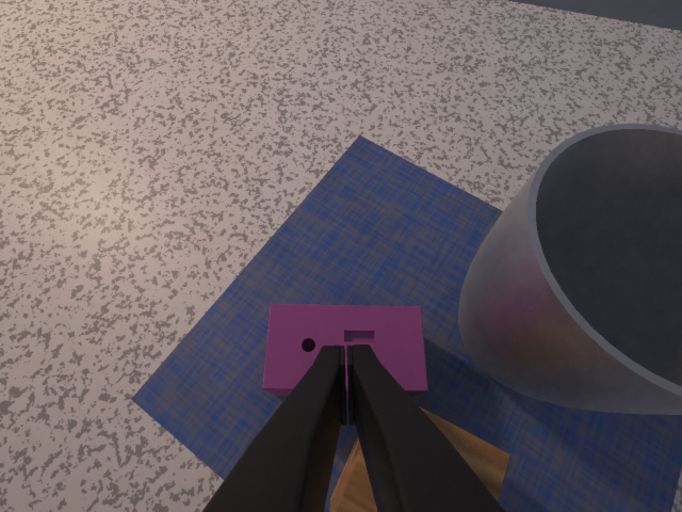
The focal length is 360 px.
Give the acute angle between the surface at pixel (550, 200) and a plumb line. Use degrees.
About 3°.

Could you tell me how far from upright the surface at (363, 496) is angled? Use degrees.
About 90°.

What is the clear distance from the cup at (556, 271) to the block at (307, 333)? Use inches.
About 0.7 in.

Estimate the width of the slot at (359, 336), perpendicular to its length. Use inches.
About 0.2 in.

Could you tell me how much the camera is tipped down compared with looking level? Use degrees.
About 65°.

